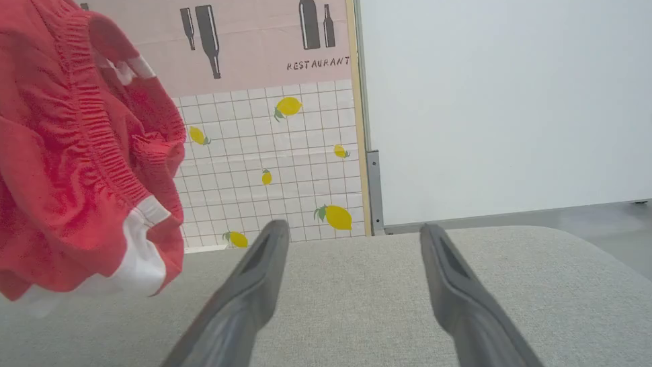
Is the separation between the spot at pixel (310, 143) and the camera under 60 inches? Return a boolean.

True

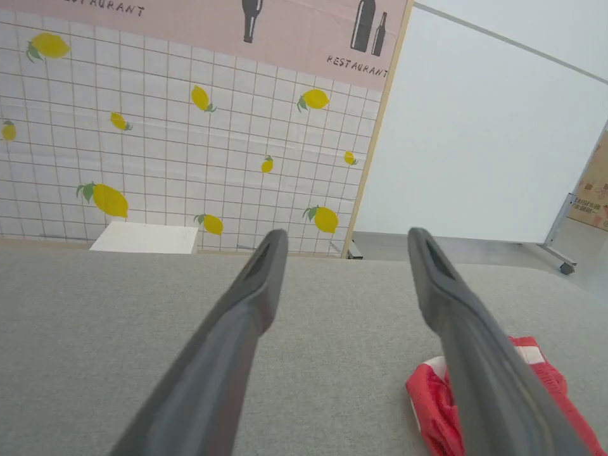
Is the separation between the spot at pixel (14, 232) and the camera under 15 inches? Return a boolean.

False

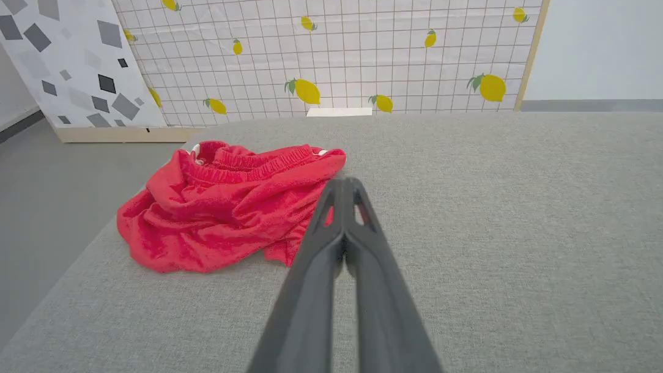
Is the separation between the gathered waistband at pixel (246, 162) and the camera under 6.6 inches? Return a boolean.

False

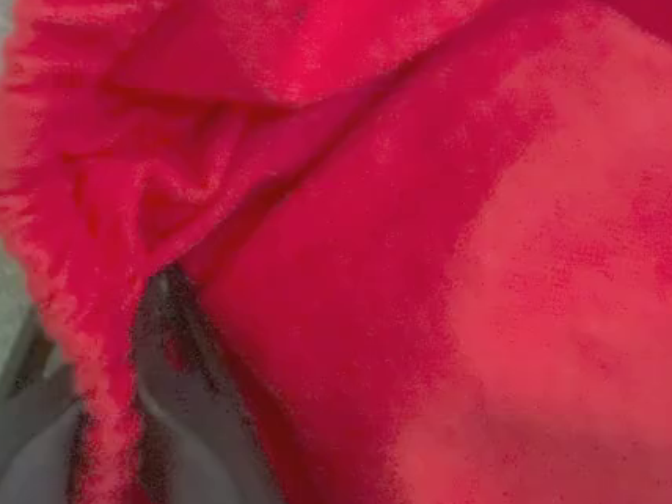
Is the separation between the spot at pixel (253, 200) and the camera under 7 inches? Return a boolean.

True

